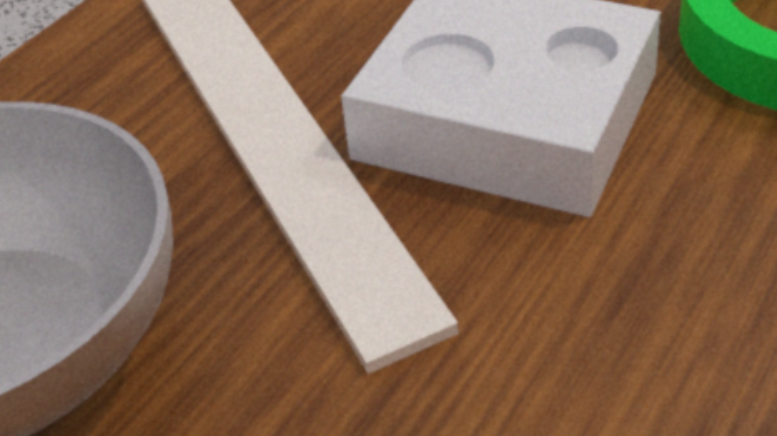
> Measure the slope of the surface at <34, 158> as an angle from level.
~67°
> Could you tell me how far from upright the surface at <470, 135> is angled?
~0°
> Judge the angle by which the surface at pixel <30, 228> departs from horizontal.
~33°
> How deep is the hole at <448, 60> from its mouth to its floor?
~0.005 meters
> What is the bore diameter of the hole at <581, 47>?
~0.028 meters
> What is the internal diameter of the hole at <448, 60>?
~0.035 meters
